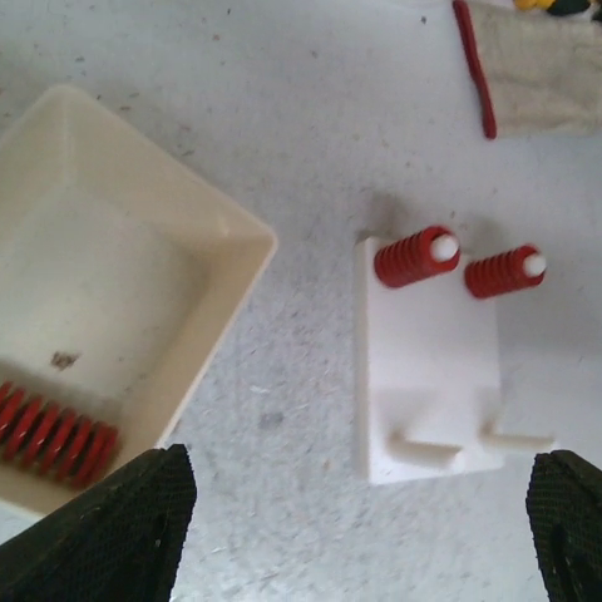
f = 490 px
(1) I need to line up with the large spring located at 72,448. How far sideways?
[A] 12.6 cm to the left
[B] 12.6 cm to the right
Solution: [A]
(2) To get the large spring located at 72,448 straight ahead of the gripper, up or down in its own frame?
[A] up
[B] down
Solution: [B]
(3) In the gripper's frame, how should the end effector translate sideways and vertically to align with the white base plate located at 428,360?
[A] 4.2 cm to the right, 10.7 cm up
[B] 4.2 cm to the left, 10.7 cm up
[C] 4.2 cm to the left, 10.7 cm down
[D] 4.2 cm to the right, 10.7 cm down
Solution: [D]
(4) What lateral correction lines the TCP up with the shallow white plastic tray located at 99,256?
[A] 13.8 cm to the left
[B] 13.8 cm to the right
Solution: [A]
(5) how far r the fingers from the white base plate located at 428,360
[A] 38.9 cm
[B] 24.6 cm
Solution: [B]
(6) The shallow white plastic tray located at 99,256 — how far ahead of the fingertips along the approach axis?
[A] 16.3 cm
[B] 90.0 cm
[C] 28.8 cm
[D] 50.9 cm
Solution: [A]
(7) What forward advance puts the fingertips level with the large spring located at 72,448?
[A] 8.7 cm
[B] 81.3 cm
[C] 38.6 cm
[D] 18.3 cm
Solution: [A]
